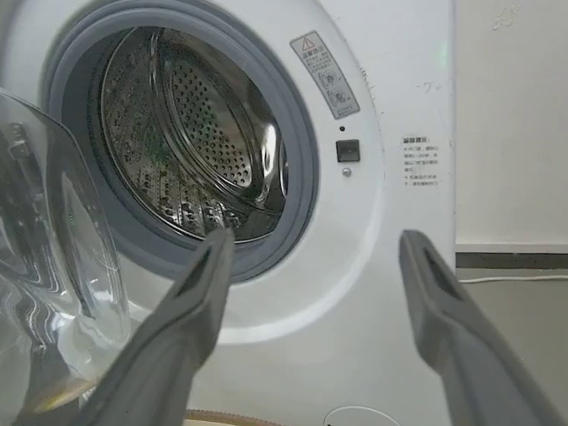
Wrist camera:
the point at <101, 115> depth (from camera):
0.565 m
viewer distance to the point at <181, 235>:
0.604 m
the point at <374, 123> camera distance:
0.373 m
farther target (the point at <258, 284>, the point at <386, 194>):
the point at <258, 284>
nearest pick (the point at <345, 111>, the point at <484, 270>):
the point at <345, 111>
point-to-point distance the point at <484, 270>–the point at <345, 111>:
0.748 m
